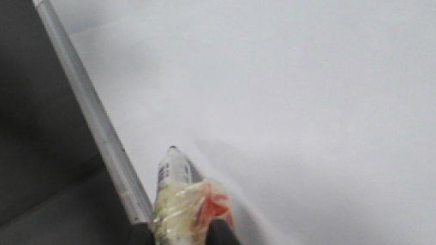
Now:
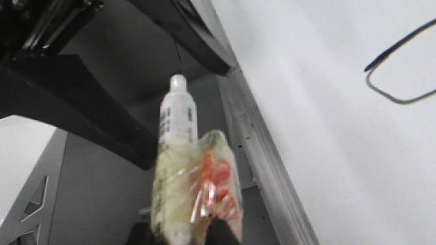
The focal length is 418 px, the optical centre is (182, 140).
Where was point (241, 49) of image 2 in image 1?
[120, 130]
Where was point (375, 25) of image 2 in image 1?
[225, 94]
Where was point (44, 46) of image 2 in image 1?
moved
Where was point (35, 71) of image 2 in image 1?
moved
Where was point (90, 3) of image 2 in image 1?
moved
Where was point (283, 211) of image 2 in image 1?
out of view
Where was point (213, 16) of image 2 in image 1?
[93, 101]
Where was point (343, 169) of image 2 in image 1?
hidden
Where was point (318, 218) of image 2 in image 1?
out of view
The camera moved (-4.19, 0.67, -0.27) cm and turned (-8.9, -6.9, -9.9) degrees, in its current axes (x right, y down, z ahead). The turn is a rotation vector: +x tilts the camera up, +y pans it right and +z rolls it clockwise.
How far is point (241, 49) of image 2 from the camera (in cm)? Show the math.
Same point in image 1: (120, 130)
Lens distortion: small
Corrected for the turn = (120, 130) rotated by (8.9, 6.9, 9.9) degrees = (178, 59)
Shift in x = 178 − 241 = -63 px
Pixels from centre = 178 − 182 = -4 px
Depth = (focal length × move right − pixels from centre × move ahead) ÷ shift = (418 × (-4.19) − (-4) × (-0.27)) ÷ (-63) = (-1751.42 − 1.08) ÷ (-63) = -1752.5 ÷ (-63) = 27.8 cm
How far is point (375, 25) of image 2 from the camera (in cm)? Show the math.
Same point in image 1: (225, 94)
Lens distortion: small
Corrected for the turn = (225, 94) rotated by (8.9, 6.9, 9.9) degrees = (292, 38)
Shift in x = 292 − 375 = -83 px
Pixels from centre = 292 − 182 = 110 px
Depth = (focal length × move right − pixels from centre × move ahead) ÷ shift = (418 × (-4.19) − 110 × (-0.27)) ÷ (-83) = (-1751.42 − (-29.7)) ÷ (-83) = -1721.72 ÷ (-83) = 20.7 cm
